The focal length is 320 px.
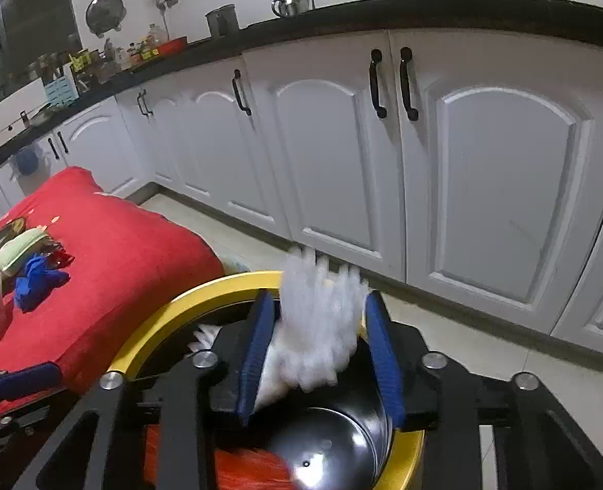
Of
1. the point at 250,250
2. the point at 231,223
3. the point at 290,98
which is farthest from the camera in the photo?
the point at 231,223

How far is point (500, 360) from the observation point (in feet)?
2.04

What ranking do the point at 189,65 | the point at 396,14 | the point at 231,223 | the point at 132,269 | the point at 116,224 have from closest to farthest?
the point at 132,269, the point at 116,224, the point at 396,14, the point at 189,65, the point at 231,223

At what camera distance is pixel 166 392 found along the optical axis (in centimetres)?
6.7

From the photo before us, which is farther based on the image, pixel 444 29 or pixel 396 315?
pixel 396 315

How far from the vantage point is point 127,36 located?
165.2cm

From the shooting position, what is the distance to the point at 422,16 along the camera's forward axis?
0.35 meters

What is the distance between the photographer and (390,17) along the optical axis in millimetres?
381

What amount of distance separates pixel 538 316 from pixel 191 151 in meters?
1.23

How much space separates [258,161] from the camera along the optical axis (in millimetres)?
874

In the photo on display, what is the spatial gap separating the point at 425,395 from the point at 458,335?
0.77 meters

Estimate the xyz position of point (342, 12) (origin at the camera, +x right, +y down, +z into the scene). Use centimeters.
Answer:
(6.4, -38.3, 41.9)

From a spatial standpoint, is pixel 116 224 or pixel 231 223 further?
pixel 231 223

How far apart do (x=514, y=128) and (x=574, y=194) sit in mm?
148

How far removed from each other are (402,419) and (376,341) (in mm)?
36

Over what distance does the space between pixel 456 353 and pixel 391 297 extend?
9.84 inches

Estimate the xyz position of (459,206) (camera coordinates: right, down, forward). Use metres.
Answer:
(0.290, -0.067, 0.530)

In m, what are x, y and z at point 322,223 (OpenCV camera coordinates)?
(0.056, -0.057, 0.858)

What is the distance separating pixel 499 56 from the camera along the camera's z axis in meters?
0.32

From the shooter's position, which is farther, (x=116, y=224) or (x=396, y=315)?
(x=396, y=315)

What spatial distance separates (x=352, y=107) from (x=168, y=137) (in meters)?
0.94

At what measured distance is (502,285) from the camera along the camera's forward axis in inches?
22.11

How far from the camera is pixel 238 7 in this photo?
1188 mm
